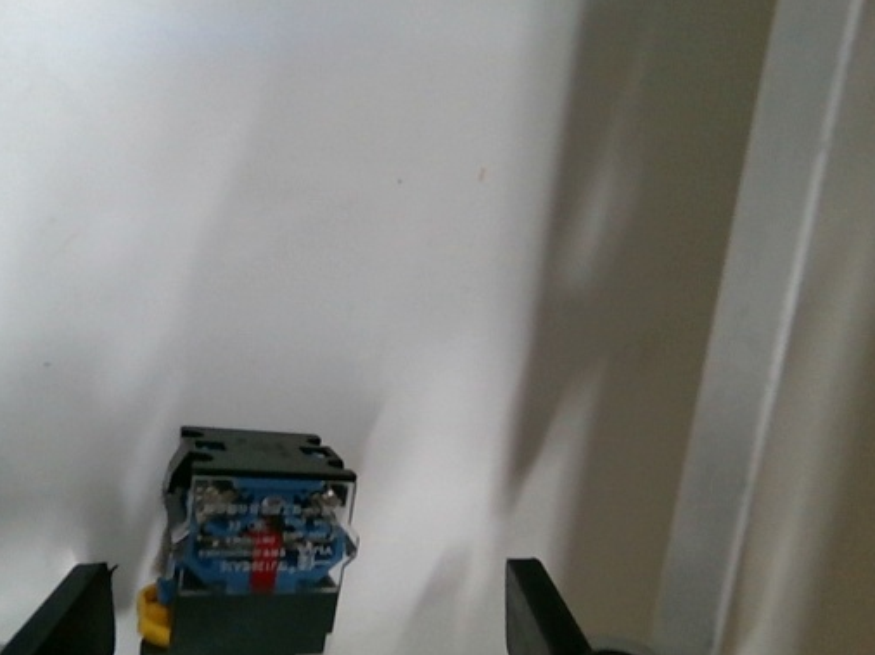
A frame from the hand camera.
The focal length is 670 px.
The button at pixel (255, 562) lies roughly 4.0 cm from the fingertips.
